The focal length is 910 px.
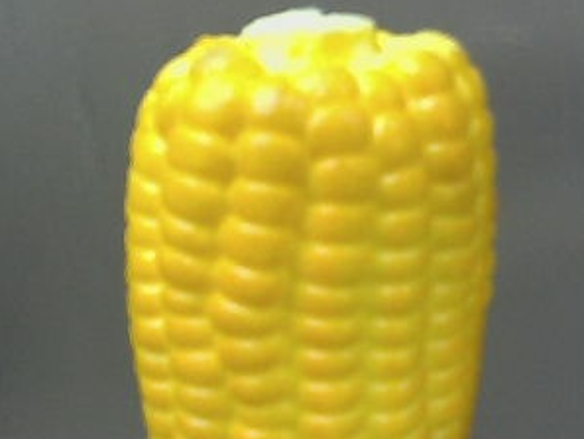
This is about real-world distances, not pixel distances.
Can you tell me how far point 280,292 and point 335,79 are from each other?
2.5 centimetres

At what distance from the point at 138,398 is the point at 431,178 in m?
0.19

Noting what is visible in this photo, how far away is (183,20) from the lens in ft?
0.80

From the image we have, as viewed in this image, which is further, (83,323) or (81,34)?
(83,323)

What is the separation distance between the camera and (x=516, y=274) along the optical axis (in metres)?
0.28

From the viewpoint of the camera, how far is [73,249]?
25.8 cm

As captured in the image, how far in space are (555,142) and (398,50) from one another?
0.17m

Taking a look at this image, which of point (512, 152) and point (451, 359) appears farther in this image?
point (512, 152)

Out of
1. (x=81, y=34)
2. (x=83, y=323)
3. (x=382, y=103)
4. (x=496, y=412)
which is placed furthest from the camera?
(x=496, y=412)

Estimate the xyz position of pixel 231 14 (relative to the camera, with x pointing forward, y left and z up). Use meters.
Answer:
(0.245, 0.017, 0.056)

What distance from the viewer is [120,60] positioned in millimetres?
244

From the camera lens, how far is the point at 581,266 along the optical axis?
0.909 ft

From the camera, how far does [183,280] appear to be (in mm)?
107

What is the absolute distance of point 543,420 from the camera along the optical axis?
29.0 cm

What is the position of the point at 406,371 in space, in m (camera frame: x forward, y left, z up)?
(0.112, -0.013, -0.018)

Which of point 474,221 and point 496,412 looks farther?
point 496,412

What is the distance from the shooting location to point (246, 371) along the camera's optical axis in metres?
0.11

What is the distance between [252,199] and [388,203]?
15 millimetres

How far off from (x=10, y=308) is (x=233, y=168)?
0.18 m

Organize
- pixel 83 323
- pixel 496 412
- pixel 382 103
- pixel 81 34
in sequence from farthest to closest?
pixel 496 412
pixel 83 323
pixel 81 34
pixel 382 103

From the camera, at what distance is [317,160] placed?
0.327 ft

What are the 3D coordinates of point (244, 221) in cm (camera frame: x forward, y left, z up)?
(10.2, 0.5, 0.0)

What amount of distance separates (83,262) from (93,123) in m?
0.04
